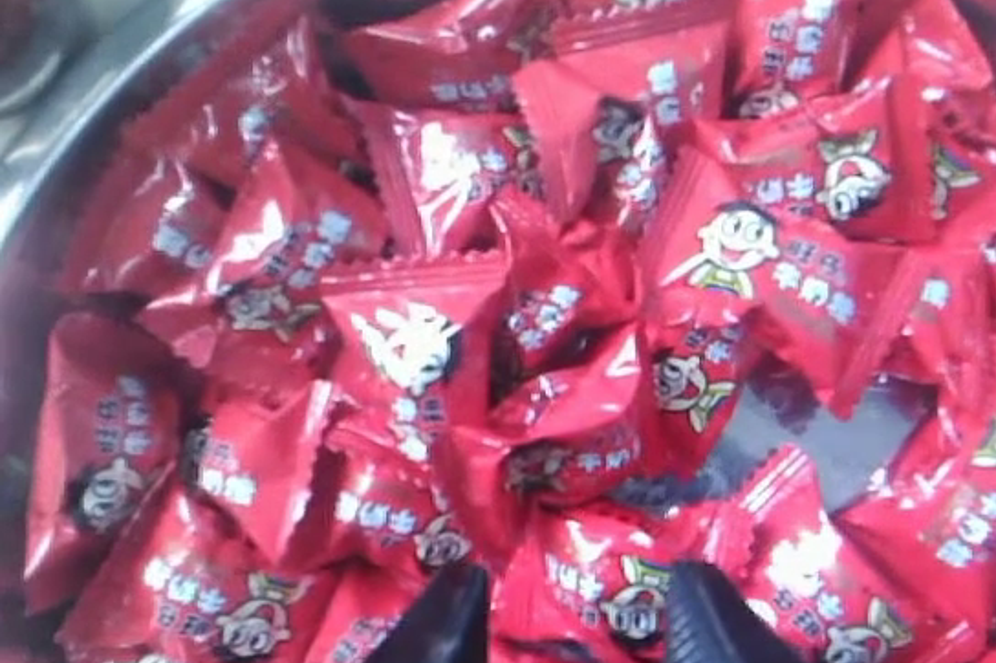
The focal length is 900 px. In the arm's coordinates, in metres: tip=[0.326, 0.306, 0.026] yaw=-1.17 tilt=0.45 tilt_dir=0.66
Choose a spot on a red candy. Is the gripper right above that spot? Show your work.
Red candy: pixel (112, 405)
Going straight down, the gripper lands at: (593, 597)
Offset right in the picture ≈ -0.078 m
Offset up in the picture ≈ 0.029 m
Picture right, in the arm's axes = (cos(yaw), sin(yaw)) = (cos(-1.17), sin(-1.17)) = (0.390, -0.921)
Picture up, in the arm's axes = (-sin(yaw), cos(yaw)) = (0.921, 0.390)
Move = offset right · picture right + offset up · picture up = -0.078 · (0.390, -0.921) + 0.029 · (0.921, 0.390) = (-0.004, 0.083) m
Target = tip + move = (0.326, 0.306) + (-0.004, 0.083) = (0.322, 0.389) m
Length of the move = √((-0.004)² + 0.083²) = 0.083 m
Lined up (within 0.02 m)? 0.083 ≥ 0.02, so no
